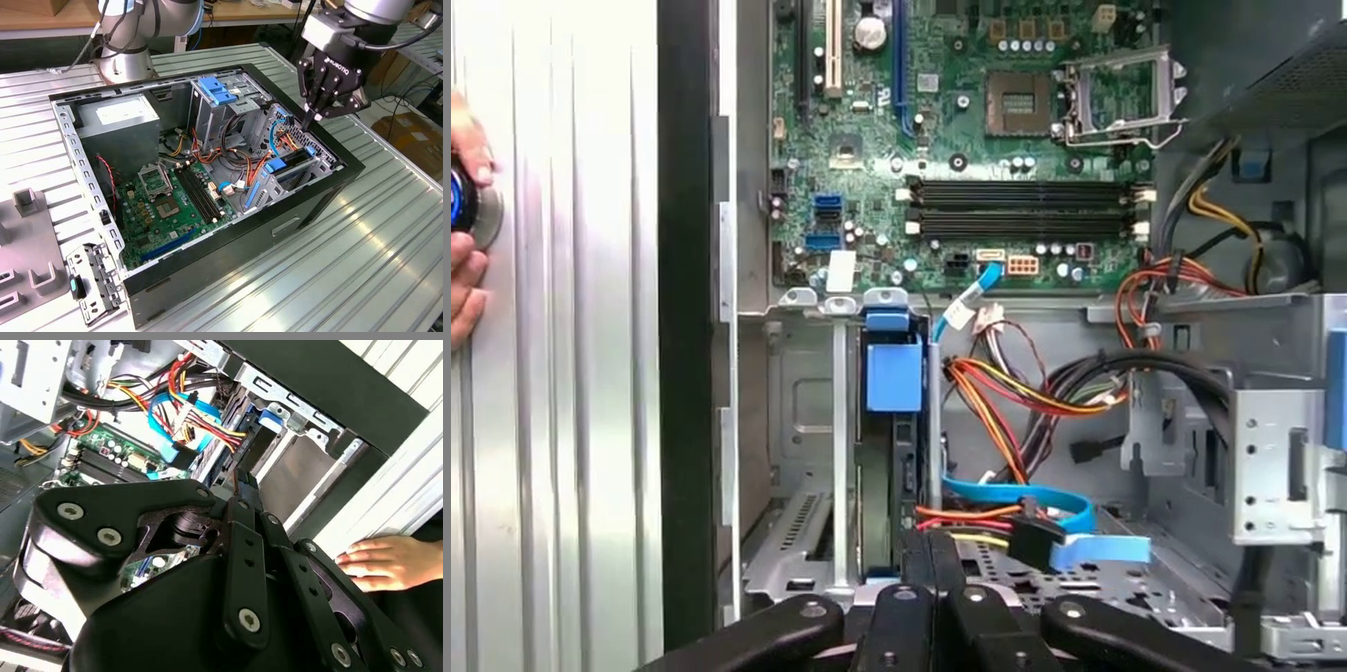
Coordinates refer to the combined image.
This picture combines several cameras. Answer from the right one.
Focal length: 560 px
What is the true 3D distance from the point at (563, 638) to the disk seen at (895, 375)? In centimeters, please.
34.2 centimeters.
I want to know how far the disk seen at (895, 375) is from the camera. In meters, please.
0.215 meters.
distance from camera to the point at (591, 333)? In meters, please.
0.375 meters.
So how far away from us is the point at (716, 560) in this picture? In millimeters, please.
204 millimeters.
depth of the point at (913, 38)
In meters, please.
0.351 meters.
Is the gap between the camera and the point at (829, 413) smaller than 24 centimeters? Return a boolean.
False
